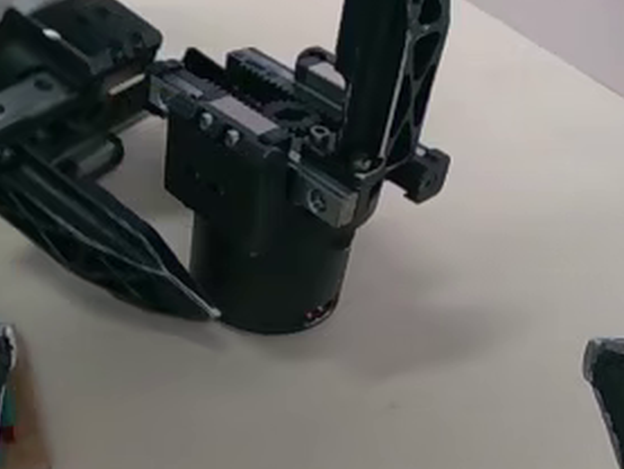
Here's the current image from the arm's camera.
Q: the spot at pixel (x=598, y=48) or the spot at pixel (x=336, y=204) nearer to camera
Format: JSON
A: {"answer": "spot at pixel (x=336, y=204)"}
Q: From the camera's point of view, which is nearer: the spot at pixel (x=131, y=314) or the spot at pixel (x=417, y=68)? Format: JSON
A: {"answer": "spot at pixel (x=417, y=68)"}
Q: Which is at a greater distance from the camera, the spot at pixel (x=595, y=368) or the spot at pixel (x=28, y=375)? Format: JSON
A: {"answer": "spot at pixel (x=28, y=375)"}
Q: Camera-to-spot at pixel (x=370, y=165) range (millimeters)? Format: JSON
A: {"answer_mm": 224}
